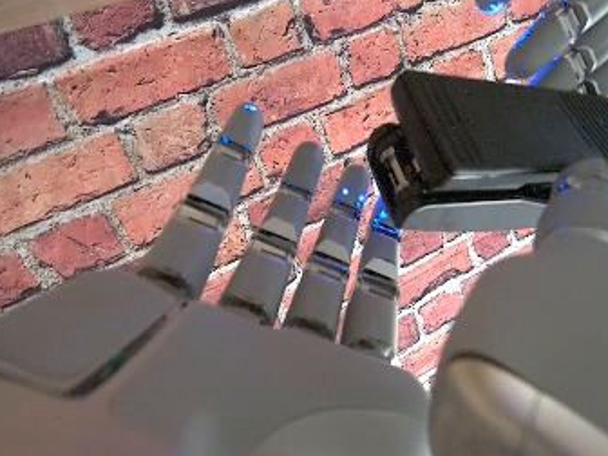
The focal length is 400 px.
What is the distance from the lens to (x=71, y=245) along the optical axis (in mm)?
514

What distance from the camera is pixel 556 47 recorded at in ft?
0.54

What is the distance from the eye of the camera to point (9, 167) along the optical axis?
18.96 inches

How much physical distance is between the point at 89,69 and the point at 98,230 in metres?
0.17

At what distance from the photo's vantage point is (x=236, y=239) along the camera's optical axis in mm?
566

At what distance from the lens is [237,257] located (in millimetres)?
569

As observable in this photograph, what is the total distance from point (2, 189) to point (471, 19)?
0.65m

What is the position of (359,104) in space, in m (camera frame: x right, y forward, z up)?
(0.082, 0.573, 0.163)

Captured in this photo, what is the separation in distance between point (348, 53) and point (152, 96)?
0.848 ft

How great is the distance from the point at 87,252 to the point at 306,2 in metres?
0.40

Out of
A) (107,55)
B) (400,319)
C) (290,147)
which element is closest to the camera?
(107,55)

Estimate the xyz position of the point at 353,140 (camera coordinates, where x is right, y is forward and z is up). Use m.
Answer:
(0.075, 0.582, 0.117)

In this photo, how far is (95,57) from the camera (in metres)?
0.48

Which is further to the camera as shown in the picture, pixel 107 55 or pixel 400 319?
pixel 400 319

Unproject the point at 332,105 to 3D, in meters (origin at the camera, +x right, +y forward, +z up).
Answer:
(0.042, 0.563, 0.157)

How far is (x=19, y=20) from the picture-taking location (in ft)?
1.42

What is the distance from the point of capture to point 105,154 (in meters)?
0.50

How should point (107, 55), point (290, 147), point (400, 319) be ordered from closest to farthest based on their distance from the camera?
point (107, 55) → point (290, 147) → point (400, 319)

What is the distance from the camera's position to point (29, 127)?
0.48m

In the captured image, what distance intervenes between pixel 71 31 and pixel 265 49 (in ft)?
0.69

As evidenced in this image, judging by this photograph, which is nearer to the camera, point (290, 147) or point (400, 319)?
point (290, 147)

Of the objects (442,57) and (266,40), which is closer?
(266,40)

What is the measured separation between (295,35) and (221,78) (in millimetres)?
111
